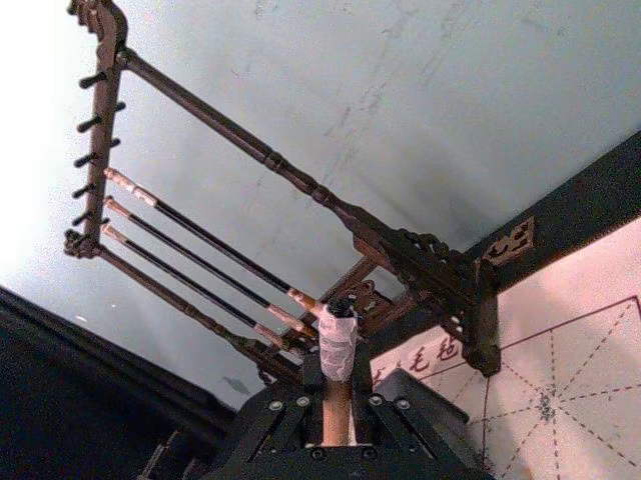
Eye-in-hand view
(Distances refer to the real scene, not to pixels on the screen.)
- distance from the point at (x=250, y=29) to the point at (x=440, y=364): 32.3 centimetres.
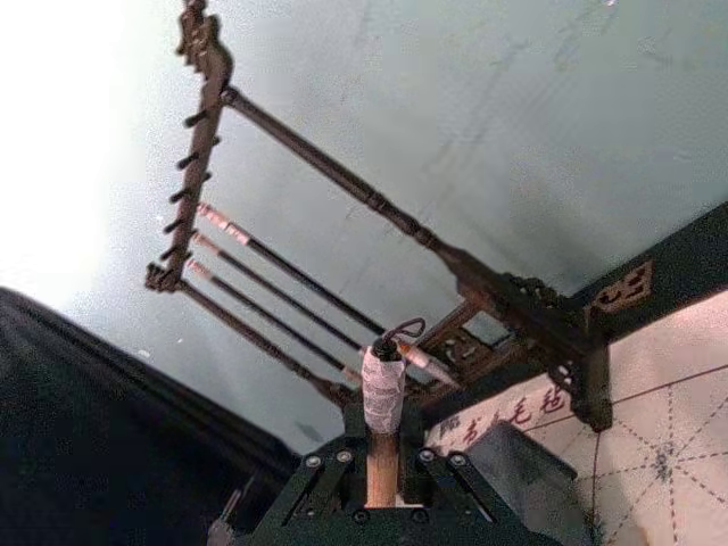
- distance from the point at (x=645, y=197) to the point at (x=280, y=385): 67.7 centimetres.
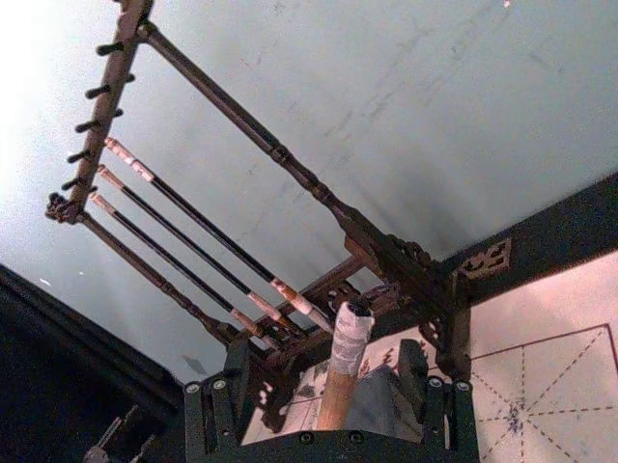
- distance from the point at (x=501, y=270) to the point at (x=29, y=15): 56.5 centimetres.
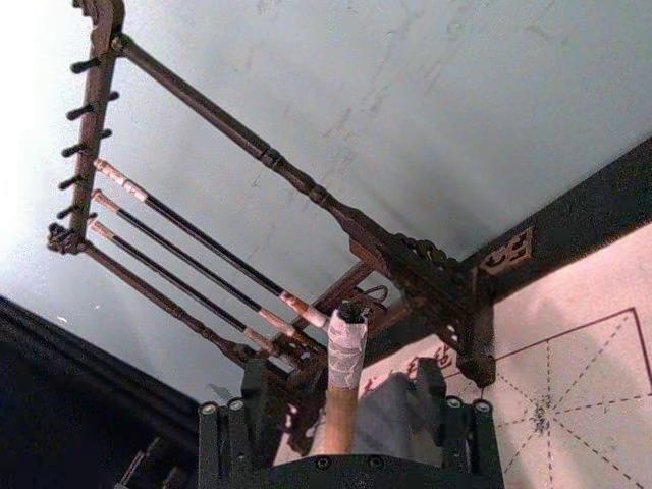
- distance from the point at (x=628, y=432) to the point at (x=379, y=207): 27.4 centimetres.
